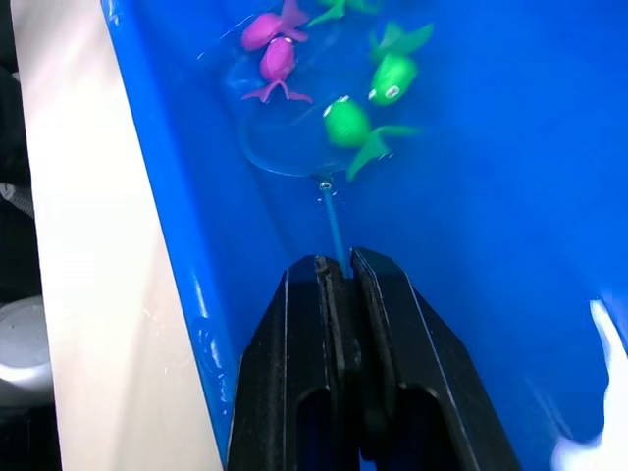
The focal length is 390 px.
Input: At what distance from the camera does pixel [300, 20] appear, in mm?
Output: 183 mm
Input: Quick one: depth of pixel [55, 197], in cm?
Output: 25.5 cm
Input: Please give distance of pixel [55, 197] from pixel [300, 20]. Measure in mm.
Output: 198 mm
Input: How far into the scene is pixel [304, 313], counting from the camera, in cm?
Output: 6.5 cm
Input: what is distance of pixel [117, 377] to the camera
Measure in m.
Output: 0.190 m
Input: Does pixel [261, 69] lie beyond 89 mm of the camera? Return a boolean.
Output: True
